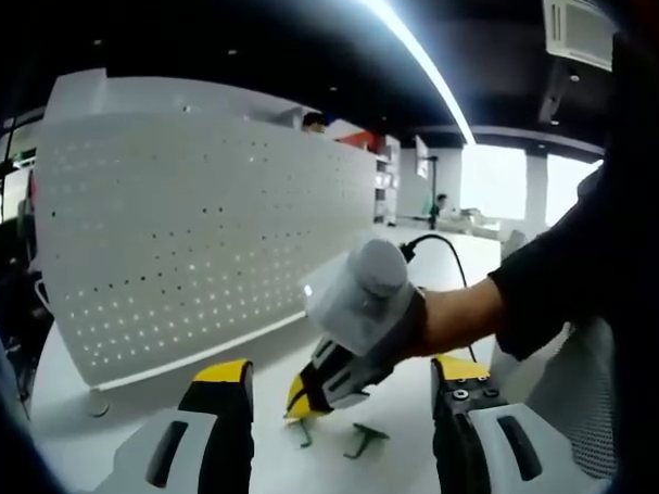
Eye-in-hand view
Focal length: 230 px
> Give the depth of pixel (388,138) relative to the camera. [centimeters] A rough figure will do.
450 centimeters
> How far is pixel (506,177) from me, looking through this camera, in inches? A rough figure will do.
148 inches
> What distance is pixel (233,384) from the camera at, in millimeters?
77 millimeters
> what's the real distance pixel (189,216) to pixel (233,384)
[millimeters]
267 millimeters
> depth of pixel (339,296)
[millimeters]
136 millimeters
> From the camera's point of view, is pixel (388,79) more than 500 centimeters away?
Nope
